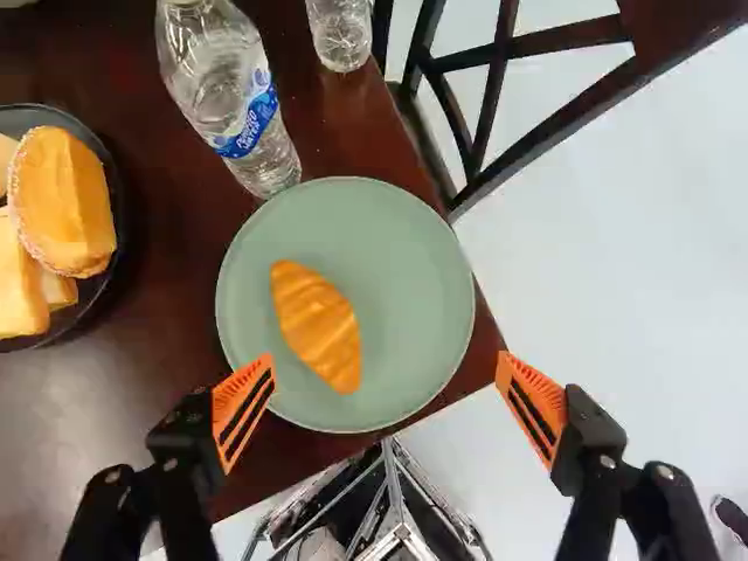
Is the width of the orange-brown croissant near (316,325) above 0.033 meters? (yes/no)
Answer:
yes
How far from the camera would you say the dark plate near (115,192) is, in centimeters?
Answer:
27.8 centimeters
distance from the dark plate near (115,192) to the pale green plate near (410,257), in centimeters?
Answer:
30.8 centimeters
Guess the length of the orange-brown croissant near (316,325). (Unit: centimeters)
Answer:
12.0 centimeters
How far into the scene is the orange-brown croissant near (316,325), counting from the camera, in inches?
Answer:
9.8 inches
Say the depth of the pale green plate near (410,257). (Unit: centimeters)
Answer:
29.4 centimeters
